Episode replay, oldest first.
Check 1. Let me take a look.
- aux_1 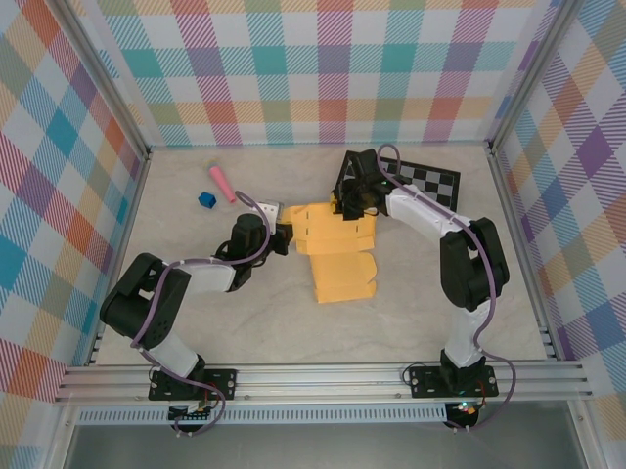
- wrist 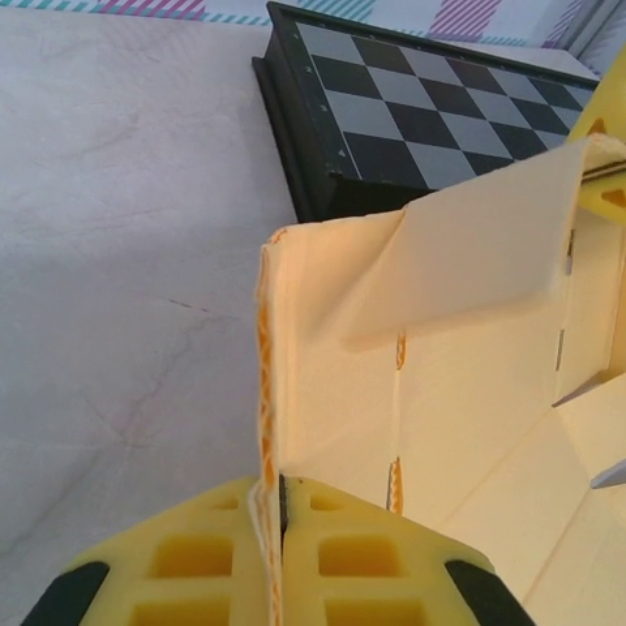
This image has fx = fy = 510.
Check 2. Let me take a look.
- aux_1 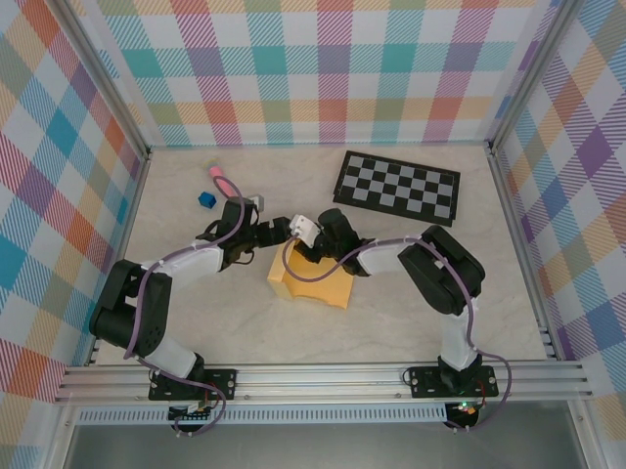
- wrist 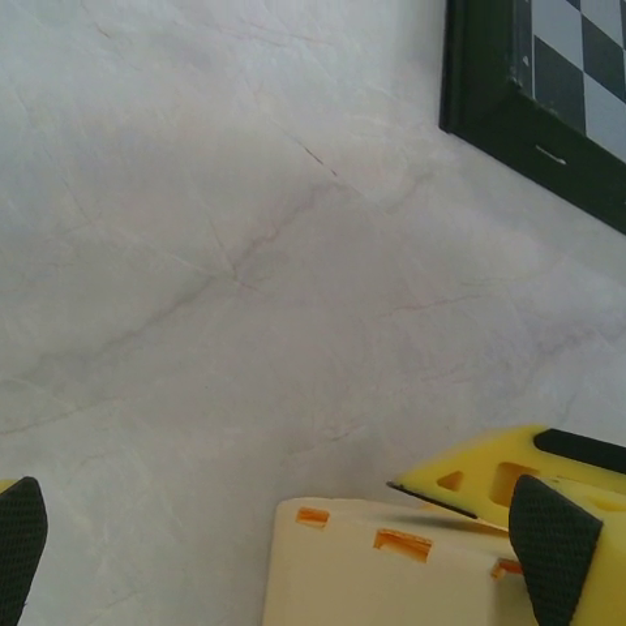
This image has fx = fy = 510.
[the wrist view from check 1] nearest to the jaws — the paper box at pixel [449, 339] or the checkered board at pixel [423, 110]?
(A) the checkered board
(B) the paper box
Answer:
B
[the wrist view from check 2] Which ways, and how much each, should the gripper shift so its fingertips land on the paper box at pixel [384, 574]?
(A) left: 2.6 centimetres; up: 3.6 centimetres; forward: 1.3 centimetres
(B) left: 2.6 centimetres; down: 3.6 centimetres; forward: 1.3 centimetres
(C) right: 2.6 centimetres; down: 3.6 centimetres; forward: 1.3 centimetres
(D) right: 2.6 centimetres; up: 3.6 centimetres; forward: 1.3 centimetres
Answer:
C
